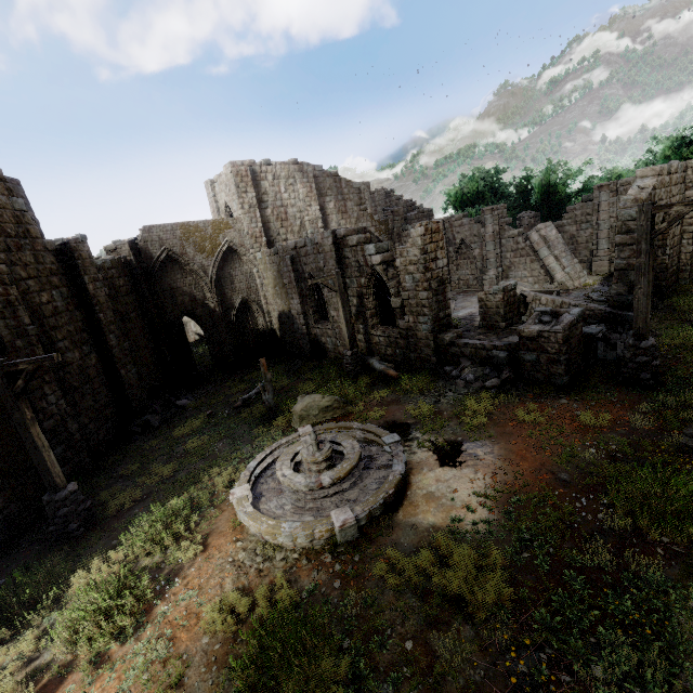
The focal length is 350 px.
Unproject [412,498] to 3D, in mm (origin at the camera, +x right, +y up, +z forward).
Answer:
(1386, -3219, 7332)

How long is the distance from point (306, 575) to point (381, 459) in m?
3.07

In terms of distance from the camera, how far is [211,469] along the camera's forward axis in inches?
412

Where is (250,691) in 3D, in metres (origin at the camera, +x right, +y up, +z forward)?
(-1.24, -4.47, 4.49)

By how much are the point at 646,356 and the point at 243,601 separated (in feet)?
36.8

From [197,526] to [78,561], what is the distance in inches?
106

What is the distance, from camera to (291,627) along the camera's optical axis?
16.4 feet

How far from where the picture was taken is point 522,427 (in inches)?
351

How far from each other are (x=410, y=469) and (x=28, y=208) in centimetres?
2398

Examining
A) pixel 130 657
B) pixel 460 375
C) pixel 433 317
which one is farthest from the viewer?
pixel 433 317

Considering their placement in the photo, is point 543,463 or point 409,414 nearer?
point 543,463

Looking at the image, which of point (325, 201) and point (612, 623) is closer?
point (612, 623)

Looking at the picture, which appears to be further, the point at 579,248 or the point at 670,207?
the point at 579,248

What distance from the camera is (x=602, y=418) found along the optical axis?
8492 millimetres

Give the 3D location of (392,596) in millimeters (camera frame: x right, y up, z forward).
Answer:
(724, -3928, 5453)

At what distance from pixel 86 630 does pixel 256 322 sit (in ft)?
68.5

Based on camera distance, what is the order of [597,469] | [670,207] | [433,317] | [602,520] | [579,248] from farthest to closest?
1. [579,248]
2. [433,317]
3. [670,207]
4. [597,469]
5. [602,520]

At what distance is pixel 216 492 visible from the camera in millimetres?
9188

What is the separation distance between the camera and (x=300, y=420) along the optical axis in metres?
11.9

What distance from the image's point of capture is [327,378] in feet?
53.3

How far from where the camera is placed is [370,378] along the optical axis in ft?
49.4

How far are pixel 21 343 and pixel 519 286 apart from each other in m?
24.5

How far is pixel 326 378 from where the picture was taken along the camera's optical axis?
53.2 feet
